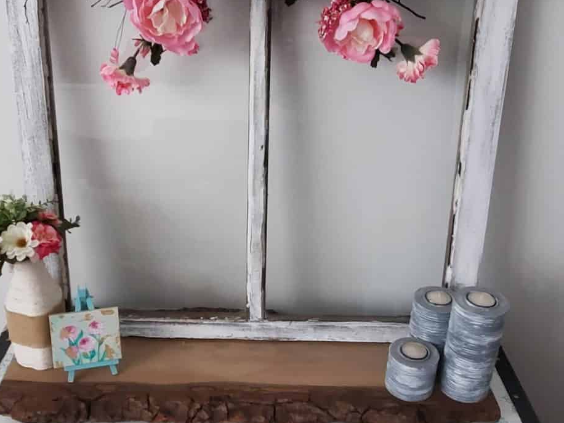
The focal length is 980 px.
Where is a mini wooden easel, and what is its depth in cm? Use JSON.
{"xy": [88, 306], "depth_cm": 128.6}
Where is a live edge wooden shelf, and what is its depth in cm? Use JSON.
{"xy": [231, 386], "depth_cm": 128.2}
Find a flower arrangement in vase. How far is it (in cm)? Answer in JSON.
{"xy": [26, 255], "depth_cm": 123.6}
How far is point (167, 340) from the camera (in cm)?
137.1
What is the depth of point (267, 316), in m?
1.381
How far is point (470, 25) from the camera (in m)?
1.290
